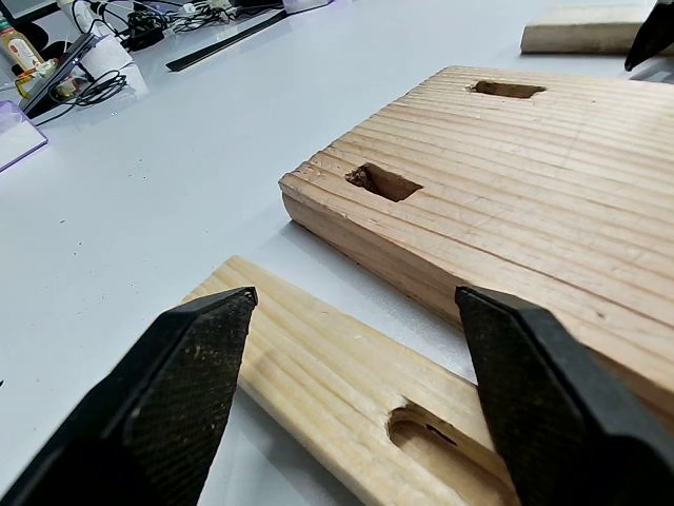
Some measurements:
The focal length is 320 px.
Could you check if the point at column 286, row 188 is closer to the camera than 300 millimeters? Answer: yes
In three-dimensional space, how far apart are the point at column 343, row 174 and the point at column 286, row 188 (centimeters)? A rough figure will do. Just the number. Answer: 3
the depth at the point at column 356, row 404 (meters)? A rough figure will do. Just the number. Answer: 0.09
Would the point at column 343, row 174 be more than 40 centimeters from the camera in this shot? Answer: no
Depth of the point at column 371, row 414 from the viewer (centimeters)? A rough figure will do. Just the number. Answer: 9
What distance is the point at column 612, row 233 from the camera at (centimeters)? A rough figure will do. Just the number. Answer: 10
